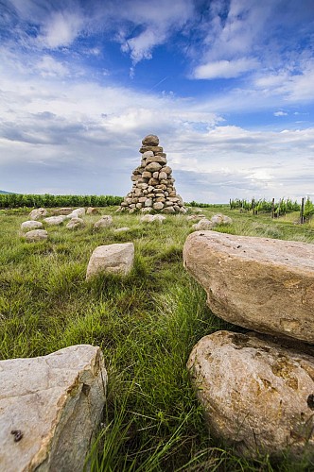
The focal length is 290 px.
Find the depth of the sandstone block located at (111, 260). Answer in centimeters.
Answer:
355.3 cm
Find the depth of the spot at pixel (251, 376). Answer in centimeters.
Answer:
220.1 cm
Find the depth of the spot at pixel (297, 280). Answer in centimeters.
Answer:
218.7 cm
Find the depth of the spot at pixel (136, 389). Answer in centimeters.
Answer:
231.0 cm
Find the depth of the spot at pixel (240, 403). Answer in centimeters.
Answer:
213.6 cm
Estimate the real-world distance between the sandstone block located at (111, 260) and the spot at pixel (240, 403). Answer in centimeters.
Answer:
206.1 cm
